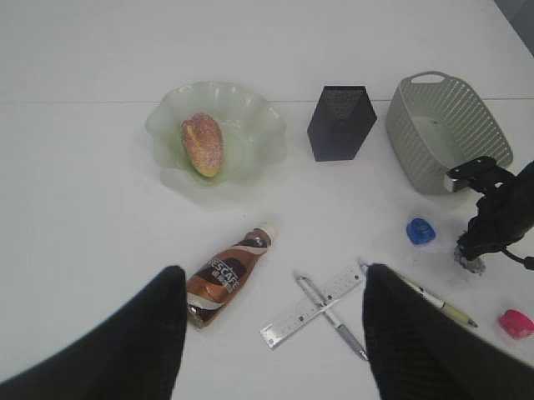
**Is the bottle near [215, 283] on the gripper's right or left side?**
From what I can see, left.

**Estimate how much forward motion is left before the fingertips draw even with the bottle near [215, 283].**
That'd be 0.326 m.

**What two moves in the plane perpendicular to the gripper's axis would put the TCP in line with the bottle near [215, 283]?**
Go 0.069 m to the left and 0.219 m down.

